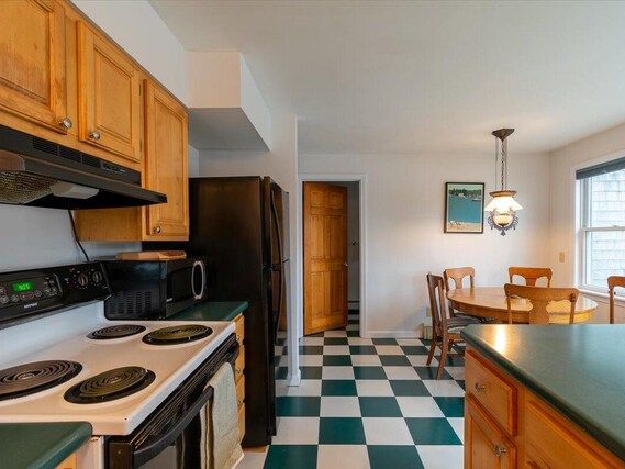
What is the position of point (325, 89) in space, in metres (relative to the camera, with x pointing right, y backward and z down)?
(0.10, -2.25, -1.02)

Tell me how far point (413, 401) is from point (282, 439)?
3.42 feet

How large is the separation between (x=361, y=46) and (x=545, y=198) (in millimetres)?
3402

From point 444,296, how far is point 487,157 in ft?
6.84

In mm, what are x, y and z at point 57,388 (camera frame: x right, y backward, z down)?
(-686, -890, 415)

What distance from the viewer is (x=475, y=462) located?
1191mm

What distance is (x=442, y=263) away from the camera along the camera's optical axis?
12.7 feet

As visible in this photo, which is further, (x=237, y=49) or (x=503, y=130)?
(x=503, y=130)

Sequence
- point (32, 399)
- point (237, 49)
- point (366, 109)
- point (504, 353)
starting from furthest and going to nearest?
point (366, 109)
point (237, 49)
point (504, 353)
point (32, 399)

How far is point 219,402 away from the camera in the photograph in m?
1.19

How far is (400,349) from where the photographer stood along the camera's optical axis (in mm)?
3504

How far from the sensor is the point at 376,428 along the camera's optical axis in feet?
6.86

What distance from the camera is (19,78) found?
2.89 ft

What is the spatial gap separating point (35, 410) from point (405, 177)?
377 cm

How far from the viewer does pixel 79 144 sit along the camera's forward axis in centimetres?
110

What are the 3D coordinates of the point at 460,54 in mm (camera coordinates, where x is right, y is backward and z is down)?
(839, -1766, -1017)

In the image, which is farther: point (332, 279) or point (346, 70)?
point (332, 279)

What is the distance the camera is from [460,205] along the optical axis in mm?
3827

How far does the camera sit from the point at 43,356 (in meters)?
1.16

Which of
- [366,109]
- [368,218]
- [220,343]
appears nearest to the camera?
[220,343]

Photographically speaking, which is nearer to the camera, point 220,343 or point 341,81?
point 220,343

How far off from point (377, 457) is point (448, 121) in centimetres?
265

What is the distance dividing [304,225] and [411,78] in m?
2.24
